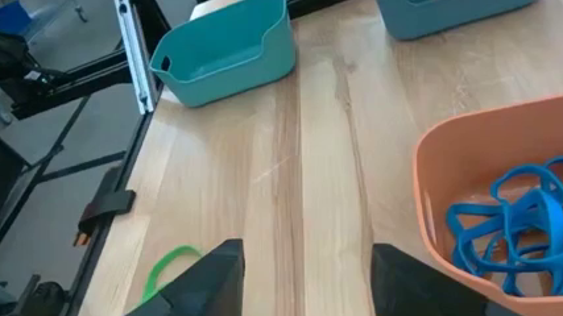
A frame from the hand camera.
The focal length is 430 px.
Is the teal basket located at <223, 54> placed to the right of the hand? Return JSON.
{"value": false}
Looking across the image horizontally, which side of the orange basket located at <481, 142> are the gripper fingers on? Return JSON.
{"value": "left"}
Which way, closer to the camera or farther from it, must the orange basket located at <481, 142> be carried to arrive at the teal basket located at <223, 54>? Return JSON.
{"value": "farther"}
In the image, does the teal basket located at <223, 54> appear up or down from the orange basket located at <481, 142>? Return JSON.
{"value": "up"}
